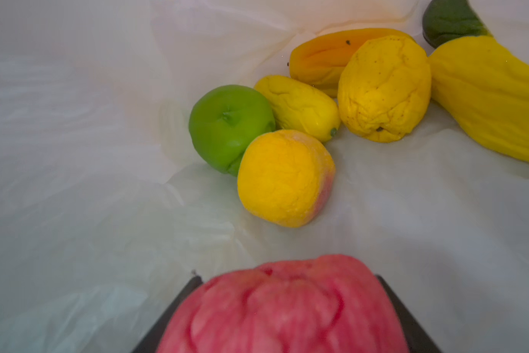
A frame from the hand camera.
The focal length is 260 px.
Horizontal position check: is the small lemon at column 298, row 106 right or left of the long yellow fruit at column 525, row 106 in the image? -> left
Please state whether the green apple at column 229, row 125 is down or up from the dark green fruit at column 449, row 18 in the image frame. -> down
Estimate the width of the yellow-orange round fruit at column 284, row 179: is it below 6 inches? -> yes
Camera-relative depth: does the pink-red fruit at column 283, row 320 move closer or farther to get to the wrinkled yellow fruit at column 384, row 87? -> farther
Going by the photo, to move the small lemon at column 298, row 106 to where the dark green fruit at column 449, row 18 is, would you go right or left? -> right
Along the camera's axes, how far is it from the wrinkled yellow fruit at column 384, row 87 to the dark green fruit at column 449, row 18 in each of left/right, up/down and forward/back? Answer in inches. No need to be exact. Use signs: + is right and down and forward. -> [3, -3, 2]
